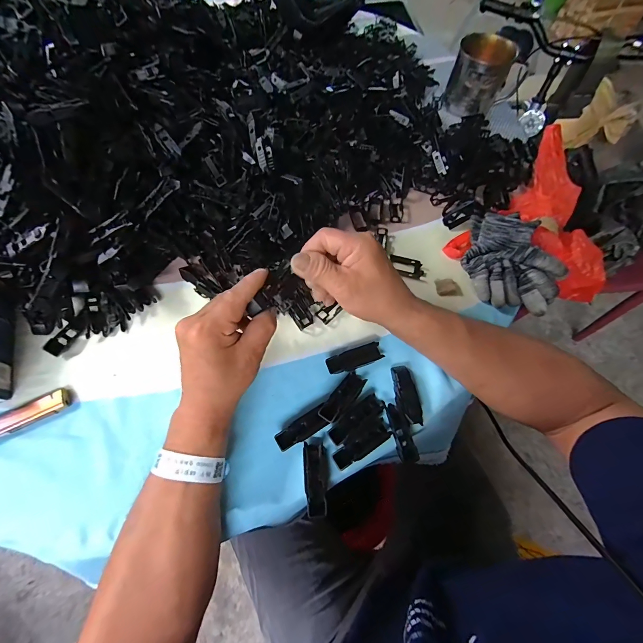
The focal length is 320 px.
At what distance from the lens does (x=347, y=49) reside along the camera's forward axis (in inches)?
24.96

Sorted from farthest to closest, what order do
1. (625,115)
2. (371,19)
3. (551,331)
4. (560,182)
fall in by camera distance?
(625,115)
(551,331)
(371,19)
(560,182)

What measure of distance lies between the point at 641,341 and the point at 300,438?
5.415 ft

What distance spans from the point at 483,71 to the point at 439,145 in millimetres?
170

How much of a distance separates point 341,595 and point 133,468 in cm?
38.8

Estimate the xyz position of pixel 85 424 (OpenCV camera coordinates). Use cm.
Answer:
(-25.1, 11.0, 33.6)

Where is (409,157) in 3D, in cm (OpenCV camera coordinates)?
(13.6, -25.4, 48.8)

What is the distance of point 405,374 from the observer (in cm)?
35.5

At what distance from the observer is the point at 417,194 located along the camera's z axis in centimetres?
48.8

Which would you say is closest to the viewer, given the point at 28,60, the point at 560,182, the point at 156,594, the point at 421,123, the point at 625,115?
the point at 156,594

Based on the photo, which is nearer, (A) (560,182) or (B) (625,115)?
(A) (560,182)

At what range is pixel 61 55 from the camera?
37.1cm

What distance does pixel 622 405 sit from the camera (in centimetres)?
30.2

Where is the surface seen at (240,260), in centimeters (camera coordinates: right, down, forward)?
(-10.4, -7.9, 40.8)

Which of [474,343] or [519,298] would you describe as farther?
[519,298]

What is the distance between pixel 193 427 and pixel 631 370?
1.735m

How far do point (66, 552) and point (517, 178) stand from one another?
73.3 centimetres

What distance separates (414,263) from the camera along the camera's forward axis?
422mm

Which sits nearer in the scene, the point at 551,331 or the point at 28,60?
the point at 28,60

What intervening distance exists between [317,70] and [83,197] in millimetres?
413

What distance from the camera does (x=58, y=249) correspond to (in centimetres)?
35.2

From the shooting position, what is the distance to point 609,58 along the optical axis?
81.7 cm

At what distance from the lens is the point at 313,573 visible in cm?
49.2
